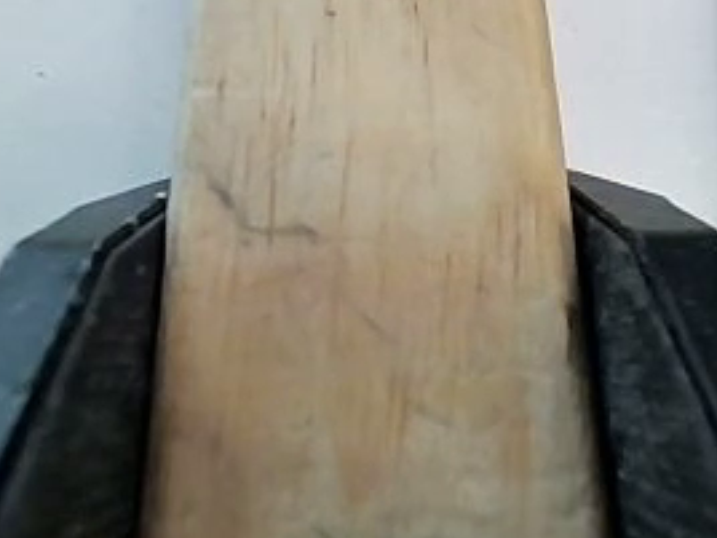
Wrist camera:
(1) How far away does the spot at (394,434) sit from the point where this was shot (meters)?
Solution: 0.077 meters.
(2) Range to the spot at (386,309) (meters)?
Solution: 0.080 meters.
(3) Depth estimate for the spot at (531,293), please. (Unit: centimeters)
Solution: 8.0 centimeters.
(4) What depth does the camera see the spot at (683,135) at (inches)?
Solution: 4.3 inches.
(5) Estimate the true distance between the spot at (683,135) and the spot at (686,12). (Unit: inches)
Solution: 0.8 inches.
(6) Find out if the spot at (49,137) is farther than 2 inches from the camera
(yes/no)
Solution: Yes.
